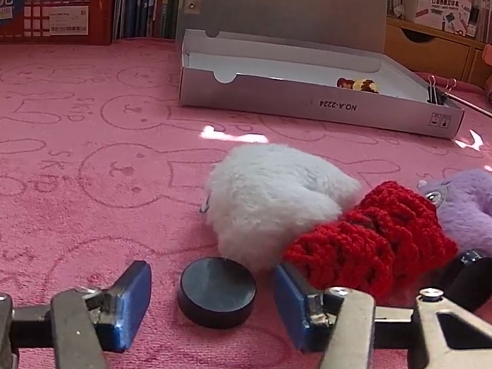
Input: Imagine arms parked at each side of the frame. Which arm, right or left, would need to stretch less to reach the purple plush?
Output: Right.
Input: If the items were listed from top to bottom as they appear in the image, would the black disc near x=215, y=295 come before the purple plush?
Output: No.
Input: After rotating this photo by 180 degrees, is the purple plush to the right or left of the black disc?
Output: Left.
Input: Were the photo printed and hung upside down on a wall, which of the purple plush or the black disc would be seen nearer the ceiling?
Output: The black disc.
